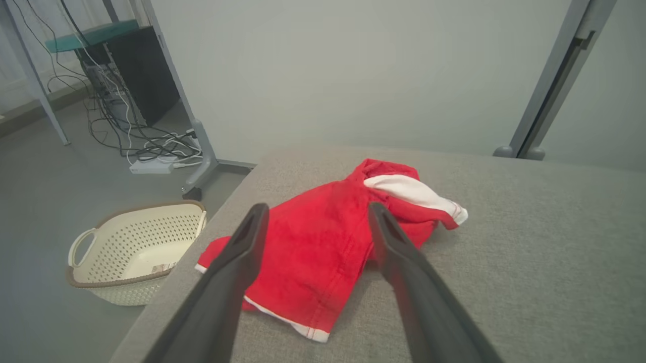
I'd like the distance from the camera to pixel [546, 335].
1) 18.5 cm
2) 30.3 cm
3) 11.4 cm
1)
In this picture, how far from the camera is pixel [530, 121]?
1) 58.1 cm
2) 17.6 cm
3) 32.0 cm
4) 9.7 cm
1)
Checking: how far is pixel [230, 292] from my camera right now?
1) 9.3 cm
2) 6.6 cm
2)
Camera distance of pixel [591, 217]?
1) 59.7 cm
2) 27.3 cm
2)
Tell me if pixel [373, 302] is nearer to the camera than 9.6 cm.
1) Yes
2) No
2)
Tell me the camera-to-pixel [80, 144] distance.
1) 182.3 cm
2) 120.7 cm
2)
